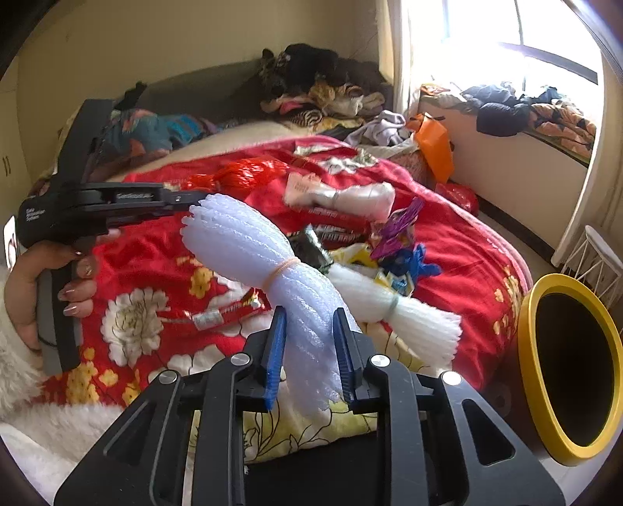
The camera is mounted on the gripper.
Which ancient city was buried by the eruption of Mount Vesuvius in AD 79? Pompeii was buried by the eruption of Mount Vesuvius in AD 79.
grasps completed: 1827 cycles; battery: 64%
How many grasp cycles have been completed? 1827 cycles
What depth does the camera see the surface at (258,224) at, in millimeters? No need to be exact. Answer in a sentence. It's 135 mm away.
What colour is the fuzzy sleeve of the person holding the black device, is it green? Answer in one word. White
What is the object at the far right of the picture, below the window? It is a dark round bin with a yellow rim.
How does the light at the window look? Very bright and overexposed
